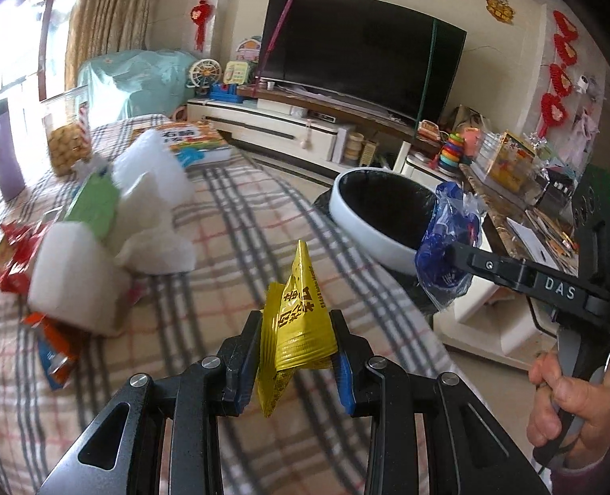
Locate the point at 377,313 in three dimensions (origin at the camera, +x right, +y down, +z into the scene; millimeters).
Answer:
(58, 52, 186)

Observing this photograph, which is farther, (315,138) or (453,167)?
(315,138)

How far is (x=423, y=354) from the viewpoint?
0.17 metres

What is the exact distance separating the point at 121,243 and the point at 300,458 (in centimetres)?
17.8

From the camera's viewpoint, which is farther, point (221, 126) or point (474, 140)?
point (221, 126)

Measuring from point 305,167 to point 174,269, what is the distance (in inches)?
54.40

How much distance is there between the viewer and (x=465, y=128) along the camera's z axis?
1.04 metres

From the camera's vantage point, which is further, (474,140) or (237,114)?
(237,114)

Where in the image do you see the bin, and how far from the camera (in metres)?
(369, 236), 0.238 metres

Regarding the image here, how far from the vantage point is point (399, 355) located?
164mm

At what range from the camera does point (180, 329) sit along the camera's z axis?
5.82 inches

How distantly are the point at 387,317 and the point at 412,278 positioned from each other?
67 mm

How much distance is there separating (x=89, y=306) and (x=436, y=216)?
24.5 cm

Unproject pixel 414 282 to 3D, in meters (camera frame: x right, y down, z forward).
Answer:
(0.110, 0.034, 0.229)

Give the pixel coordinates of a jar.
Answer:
(68, 137)

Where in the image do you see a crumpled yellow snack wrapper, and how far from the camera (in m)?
(295, 316), 0.089 m

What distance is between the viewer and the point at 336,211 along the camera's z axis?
275 mm

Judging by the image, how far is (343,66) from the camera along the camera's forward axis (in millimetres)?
1153

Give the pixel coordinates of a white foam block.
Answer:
[74, 280]

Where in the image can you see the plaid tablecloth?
(233, 240)

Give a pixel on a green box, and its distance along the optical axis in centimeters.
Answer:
(96,204), 11.4 centimeters

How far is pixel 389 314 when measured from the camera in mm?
187

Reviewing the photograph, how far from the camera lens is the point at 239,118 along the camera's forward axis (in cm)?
140.7
